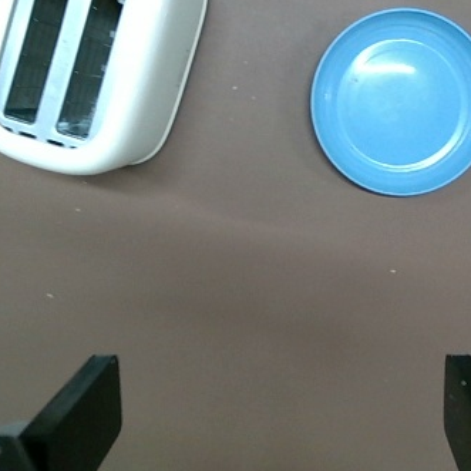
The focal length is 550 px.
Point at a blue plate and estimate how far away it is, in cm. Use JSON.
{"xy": [404, 84], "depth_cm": 59.5}
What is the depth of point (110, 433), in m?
0.142
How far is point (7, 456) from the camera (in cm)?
10.3
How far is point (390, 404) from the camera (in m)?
0.639
